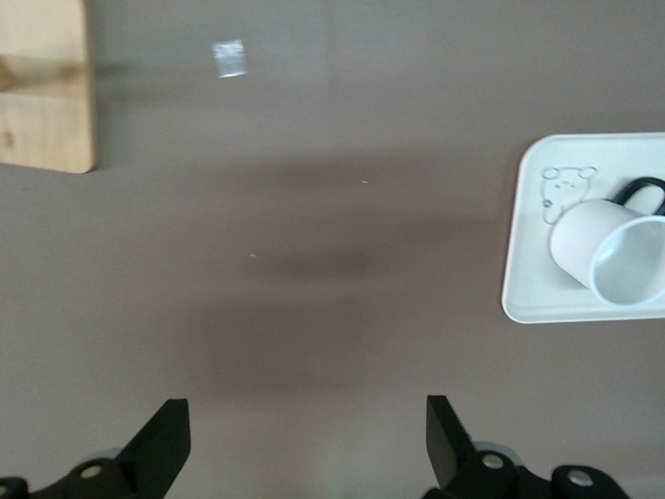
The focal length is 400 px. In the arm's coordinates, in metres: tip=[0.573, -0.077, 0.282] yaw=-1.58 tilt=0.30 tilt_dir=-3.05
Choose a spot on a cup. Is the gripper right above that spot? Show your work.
Cup: pixel (613, 264)
Spot straight below the gripper: (316, 212)
Gap right in the image ≈ 0.335 m
Gap up in the image ≈ -0.068 m
Image right, in the arm's axes = (cos(yaw), sin(yaw)) = (cos(-1.58), sin(-1.58)) = (-0.009, -1.000)
Image up, in the arm's axes = (-sin(yaw), cos(yaw)) = (1.000, -0.009)
Move = gap right · image right + gap up · image up = 0.335 · (-0.009, -1.000) + (-0.068) · (1.000, -0.009) = (-0.071, -0.334) m
New position = tip + move = (0.573, -0.077) + (-0.071, -0.334) = (0.502, -0.411) m
Length of the move = √((-0.071)² + (-0.334)²) = 0.341 m
Lined up (within 0.02 m)? 0.341 ≥ 0.02, so no
